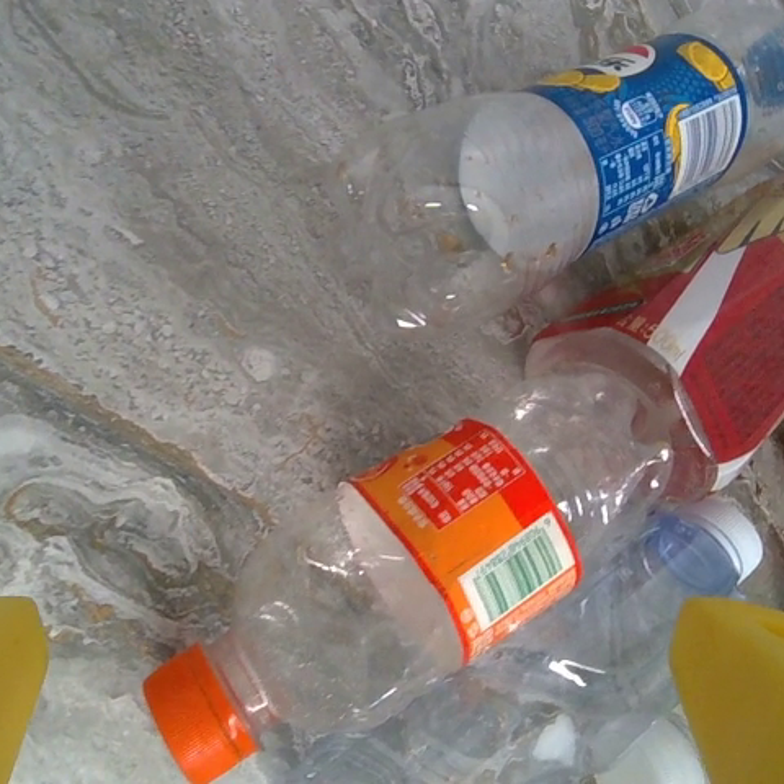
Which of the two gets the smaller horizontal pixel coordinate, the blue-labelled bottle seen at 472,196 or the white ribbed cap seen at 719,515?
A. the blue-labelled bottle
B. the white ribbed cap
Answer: A
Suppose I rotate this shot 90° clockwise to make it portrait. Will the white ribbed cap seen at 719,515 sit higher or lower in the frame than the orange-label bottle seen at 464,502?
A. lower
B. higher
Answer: A
